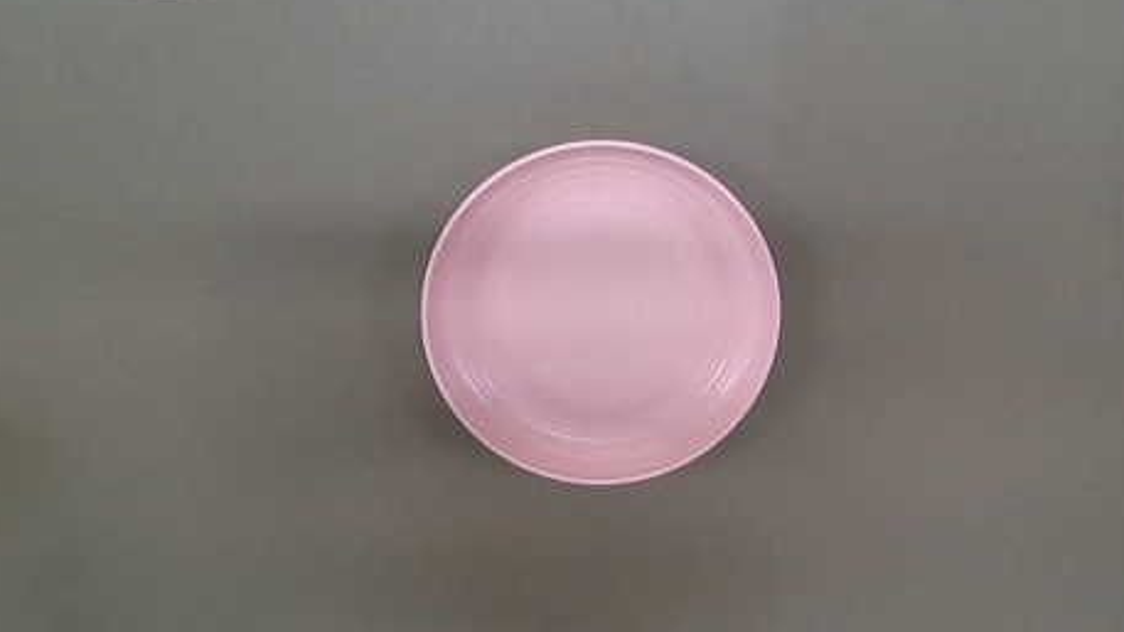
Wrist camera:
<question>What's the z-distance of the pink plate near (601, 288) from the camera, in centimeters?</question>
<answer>54.8 cm.</answer>
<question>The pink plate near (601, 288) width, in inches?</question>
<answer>7.8 in.</answer>
